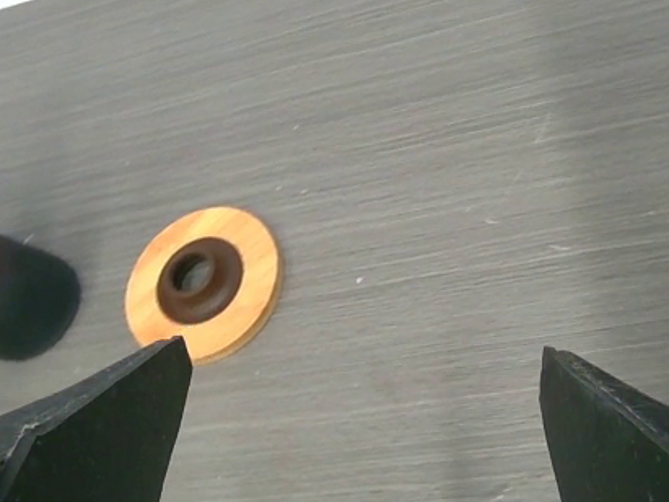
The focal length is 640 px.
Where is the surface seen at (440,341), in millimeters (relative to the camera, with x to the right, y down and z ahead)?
(66, 56, 389)

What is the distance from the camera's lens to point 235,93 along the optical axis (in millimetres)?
555

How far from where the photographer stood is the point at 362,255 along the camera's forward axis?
1.438ft

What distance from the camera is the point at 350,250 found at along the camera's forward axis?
0.443 metres

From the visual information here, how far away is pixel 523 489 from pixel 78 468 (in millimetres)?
292

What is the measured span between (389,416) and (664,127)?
0.259 m

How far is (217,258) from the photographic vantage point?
458mm

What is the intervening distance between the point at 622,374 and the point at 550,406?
0.241 meters

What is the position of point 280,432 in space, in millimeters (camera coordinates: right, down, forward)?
(-33, 114, 396)

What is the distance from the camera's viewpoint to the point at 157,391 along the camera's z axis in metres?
0.131

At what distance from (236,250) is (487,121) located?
20.1 centimetres

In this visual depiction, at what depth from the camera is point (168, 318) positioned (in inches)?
17.66

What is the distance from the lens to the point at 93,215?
1.776 ft

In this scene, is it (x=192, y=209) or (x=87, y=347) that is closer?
(x=87, y=347)

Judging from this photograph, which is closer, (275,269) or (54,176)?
(275,269)

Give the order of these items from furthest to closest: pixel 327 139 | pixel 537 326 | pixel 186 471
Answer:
pixel 327 139
pixel 186 471
pixel 537 326

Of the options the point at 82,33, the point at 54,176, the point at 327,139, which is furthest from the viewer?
the point at 82,33

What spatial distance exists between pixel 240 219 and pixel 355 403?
0.541 ft

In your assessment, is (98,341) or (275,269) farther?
(98,341)

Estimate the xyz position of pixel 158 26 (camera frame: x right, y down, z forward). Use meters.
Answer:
(-0.169, -0.215, 0.635)

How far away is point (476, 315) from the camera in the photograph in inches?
15.35

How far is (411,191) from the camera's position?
45.0 centimetres

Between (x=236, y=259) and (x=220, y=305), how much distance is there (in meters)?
0.035
